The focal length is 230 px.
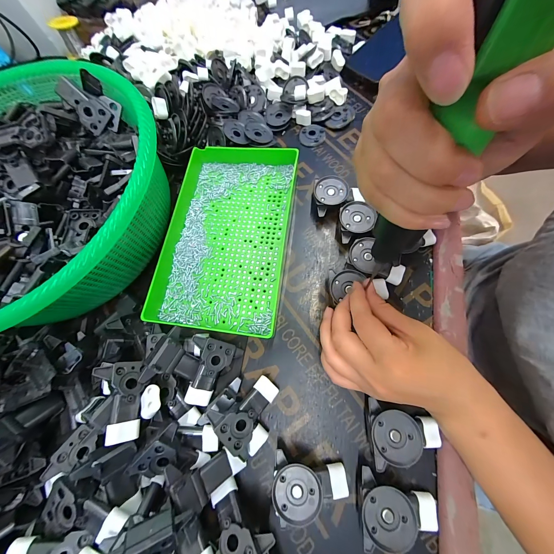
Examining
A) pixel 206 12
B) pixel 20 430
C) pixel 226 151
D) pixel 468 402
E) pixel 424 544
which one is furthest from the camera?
pixel 206 12

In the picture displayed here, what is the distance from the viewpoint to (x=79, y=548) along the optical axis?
0.623 ft

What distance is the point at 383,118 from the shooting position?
0.326ft

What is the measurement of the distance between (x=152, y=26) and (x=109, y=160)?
0.354 meters

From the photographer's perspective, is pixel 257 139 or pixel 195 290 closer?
pixel 195 290

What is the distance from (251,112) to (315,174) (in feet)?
0.483

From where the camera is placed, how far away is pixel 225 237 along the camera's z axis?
1.002ft

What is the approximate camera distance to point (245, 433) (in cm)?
21.5

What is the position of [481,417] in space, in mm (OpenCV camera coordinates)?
(159, 110, 182)

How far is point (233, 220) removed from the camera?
313 mm

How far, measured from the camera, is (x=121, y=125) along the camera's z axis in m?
0.300

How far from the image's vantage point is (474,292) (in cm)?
32.3

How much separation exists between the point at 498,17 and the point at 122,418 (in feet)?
1.055

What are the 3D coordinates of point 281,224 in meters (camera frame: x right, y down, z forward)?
(0.005, -0.068, 0.304)

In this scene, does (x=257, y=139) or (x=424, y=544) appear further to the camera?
(x=257, y=139)

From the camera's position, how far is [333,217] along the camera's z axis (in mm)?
313

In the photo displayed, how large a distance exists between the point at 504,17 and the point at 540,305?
0.231 m

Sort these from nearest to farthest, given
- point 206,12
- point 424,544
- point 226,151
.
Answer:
point 424,544
point 226,151
point 206,12

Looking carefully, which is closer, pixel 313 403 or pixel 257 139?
pixel 313 403

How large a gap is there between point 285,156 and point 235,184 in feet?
0.258

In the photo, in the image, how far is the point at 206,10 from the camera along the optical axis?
416 mm

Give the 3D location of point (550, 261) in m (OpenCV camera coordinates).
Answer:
(0.235, -0.013, 0.200)

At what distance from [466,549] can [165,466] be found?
10.41 inches
